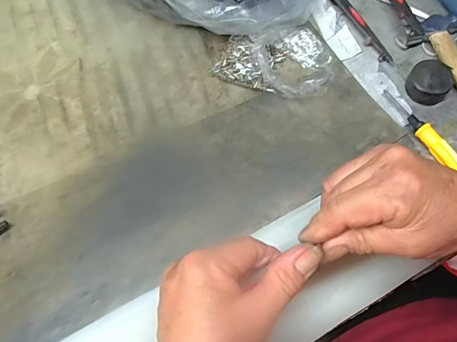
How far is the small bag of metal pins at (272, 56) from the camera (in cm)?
38.0
